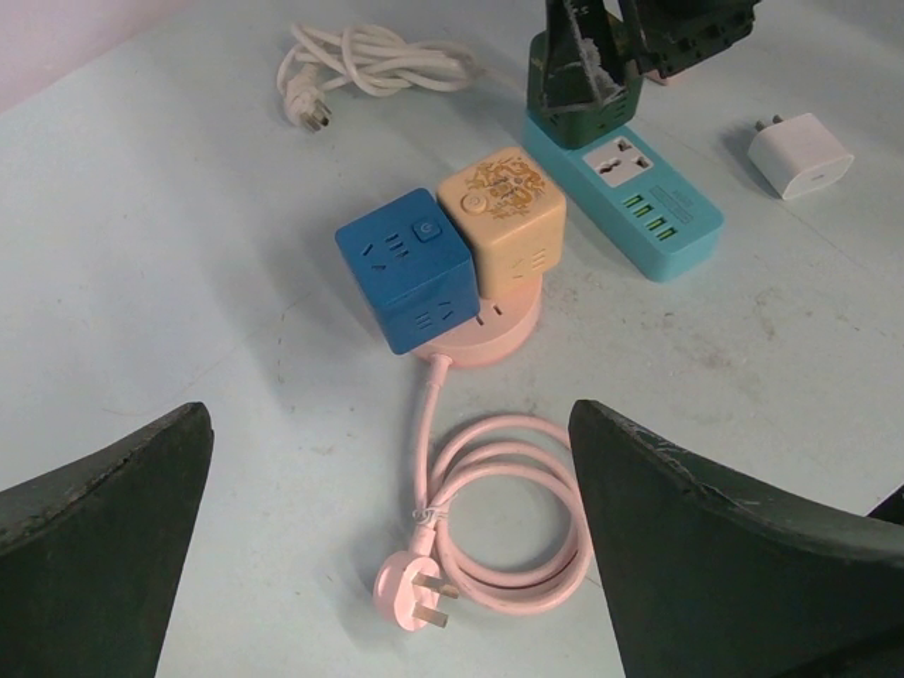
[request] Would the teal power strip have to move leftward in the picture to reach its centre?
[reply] yes
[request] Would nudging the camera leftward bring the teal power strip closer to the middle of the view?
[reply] no
